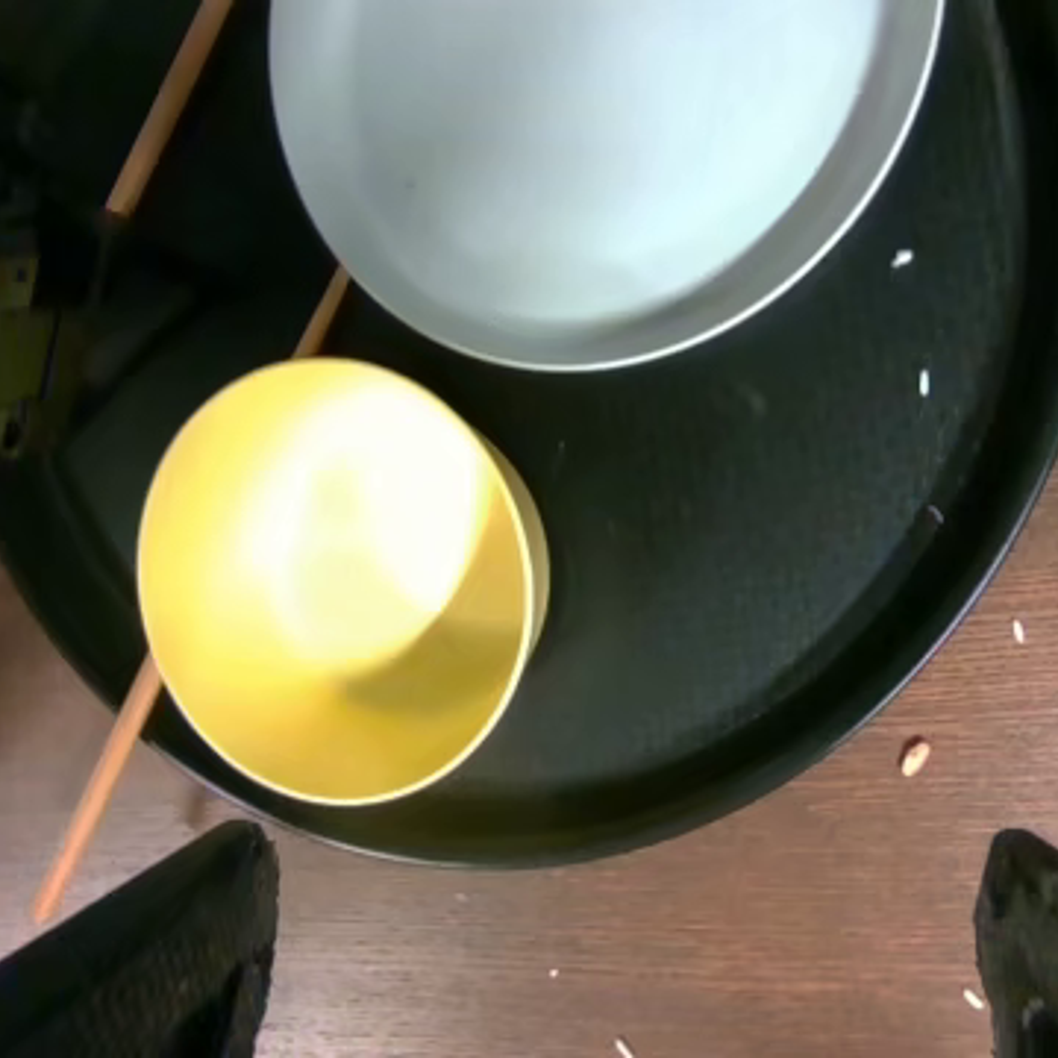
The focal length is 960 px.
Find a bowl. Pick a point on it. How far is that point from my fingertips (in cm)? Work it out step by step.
Where the fingertips would meet: at (618, 876), depth ≈ 9.5 cm
Bowl: at (345, 568), depth ≈ 30.2 cm
Forward = object depth - fingertip depth = 30.2 - 9.5 = 20.7 cm
Right of the fingertips ≈ -8.7 cm
Down from the fingertips ≈ -2.1 cm
Total distance = √(forward² + right² + down²) = √(20.7² + (-8.7)² + (-2.1)²) = 22.6 cm
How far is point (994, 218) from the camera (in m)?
0.244
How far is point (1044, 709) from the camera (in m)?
0.255
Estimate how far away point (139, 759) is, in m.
0.339
